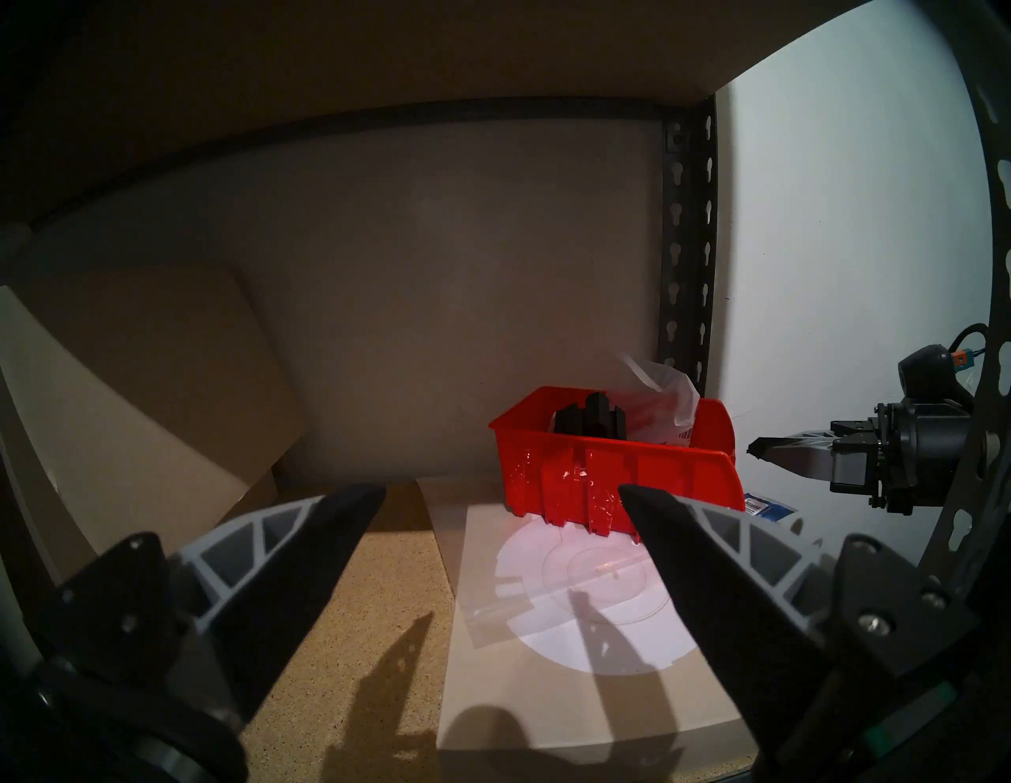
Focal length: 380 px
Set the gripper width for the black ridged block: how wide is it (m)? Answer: 0.029 m
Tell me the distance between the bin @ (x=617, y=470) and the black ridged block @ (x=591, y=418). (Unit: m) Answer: 0.035 m
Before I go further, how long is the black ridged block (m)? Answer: 0.047 m
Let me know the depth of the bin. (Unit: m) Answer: 0.230 m
